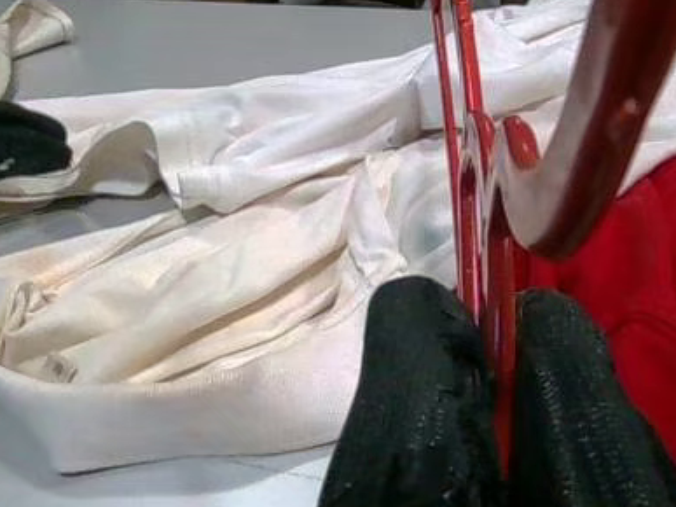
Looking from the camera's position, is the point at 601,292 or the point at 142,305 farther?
the point at 142,305

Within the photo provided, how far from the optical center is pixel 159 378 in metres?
0.266

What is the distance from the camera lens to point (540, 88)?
326 mm

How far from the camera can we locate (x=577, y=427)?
0.200 ft

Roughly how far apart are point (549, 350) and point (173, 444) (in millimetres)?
190

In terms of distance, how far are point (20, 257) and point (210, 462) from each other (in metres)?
0.143

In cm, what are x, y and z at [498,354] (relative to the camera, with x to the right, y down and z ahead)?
(1.8, 1.1, 7.6)

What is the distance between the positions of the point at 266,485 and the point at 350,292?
0.087 meters

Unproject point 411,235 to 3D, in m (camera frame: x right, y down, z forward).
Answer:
(0.033, -0.008, 0.298)

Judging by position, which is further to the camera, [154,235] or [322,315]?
[154,235]

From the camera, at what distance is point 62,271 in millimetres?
325

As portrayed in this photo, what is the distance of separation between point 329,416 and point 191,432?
0.148 feet

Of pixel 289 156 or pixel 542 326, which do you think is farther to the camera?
pixel 289 156

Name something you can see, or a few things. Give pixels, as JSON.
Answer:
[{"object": "thin red hanger", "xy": [636, 48]}]

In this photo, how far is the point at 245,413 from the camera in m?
0.235

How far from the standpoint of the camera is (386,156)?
13.78 inches

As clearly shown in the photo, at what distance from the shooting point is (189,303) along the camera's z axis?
0.287 meters

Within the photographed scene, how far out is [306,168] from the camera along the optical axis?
35.4 centimetres
